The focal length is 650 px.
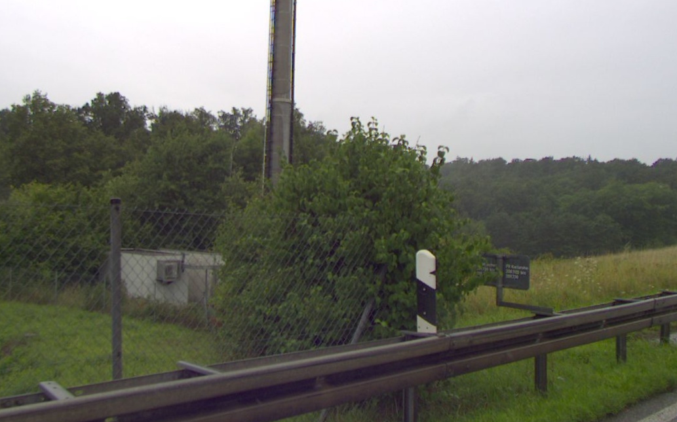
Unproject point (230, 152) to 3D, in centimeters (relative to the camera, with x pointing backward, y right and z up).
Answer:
(-4353, -734, 380)

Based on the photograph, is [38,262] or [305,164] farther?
[38,262]

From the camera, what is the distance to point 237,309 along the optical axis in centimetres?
766

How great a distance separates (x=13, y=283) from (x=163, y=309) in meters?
8.46

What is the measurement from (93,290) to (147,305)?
3.05m

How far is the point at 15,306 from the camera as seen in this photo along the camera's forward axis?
2771 centimetres

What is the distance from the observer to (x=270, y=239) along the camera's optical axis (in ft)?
21.5

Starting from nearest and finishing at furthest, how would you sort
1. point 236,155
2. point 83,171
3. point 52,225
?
1. point 52,225
2. point 236,155
3. point 83,171

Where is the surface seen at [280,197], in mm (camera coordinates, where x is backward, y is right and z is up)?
(-6399, -572, 122)

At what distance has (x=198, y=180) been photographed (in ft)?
140

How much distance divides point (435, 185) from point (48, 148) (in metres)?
65.0

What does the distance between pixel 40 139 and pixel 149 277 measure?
3856 centimetres

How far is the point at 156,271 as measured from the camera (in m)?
33.0

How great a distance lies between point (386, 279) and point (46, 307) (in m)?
26.3

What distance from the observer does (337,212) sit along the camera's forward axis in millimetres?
6116

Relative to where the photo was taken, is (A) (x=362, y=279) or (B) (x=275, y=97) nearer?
(A) (x=362, y=279)

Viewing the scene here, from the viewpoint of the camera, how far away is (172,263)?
33.0m

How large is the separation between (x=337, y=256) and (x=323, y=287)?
1.18 feet

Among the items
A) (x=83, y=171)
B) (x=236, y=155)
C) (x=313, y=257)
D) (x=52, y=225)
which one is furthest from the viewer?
(x=83, y=171)

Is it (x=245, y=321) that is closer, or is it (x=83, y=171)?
(x=245, y=321)

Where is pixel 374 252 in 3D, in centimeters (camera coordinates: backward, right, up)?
(-561, 29, -35)

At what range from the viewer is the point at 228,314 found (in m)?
7.83

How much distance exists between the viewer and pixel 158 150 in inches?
1694
